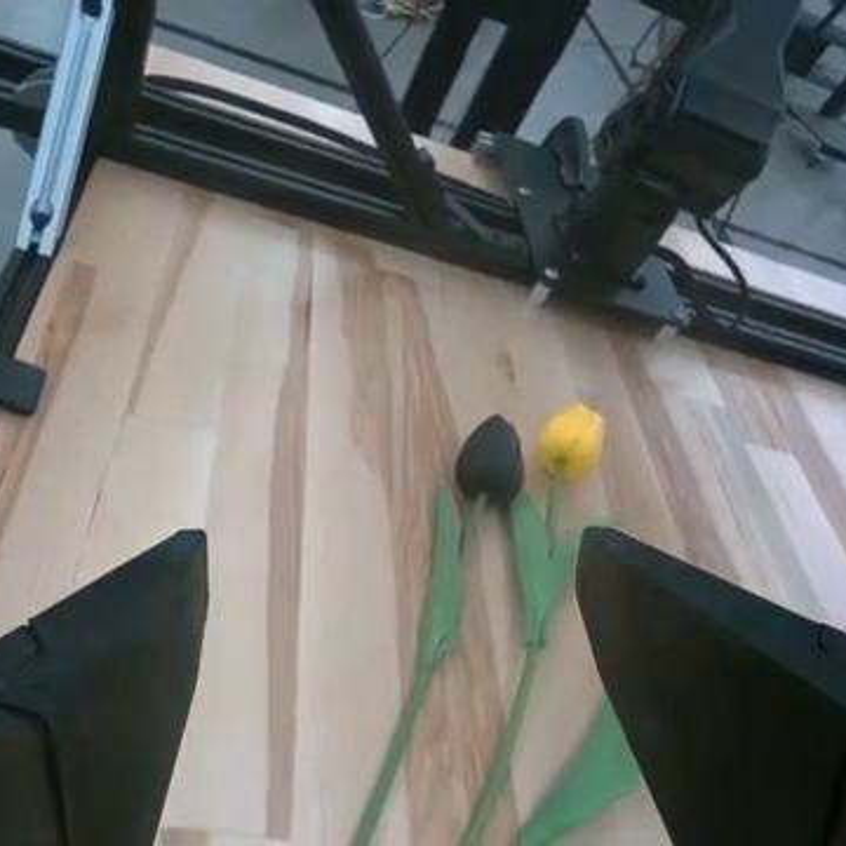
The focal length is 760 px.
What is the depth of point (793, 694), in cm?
6.5
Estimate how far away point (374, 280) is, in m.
0.488
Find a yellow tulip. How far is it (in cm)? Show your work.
Position in the image: (569, 440)
Opposite edges: (561, 478), (582, 404)
Apparent size = sqrt((582 - 561)**2 + (478 - 404)**2) = 77 px
True size ~ 4.3 cm
Depth = focal length * true size / apparent size = 760 * 4.3 / 77 = 42.4 cm
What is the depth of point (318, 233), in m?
0.500
